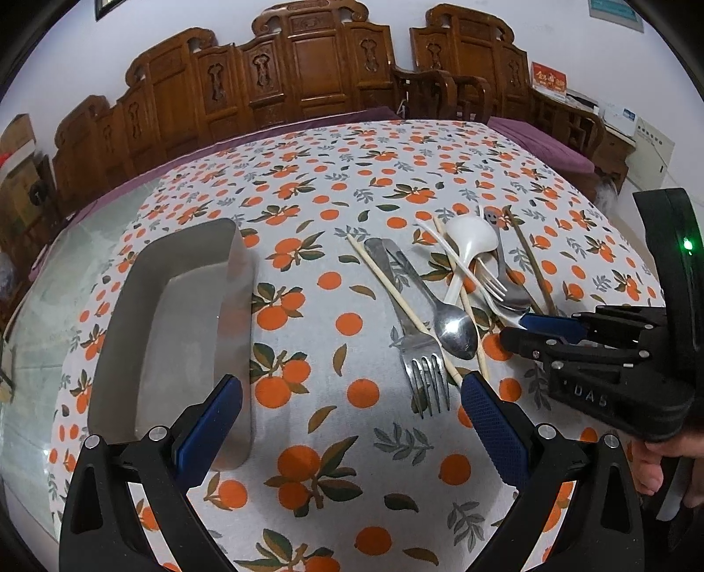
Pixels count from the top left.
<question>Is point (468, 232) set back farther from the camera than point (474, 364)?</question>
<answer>Yes.</answer>
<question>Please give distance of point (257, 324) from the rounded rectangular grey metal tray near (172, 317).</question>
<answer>Approximately 9.8 centimeters.</answer>
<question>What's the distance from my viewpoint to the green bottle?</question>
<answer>Not in this picture.</answer>
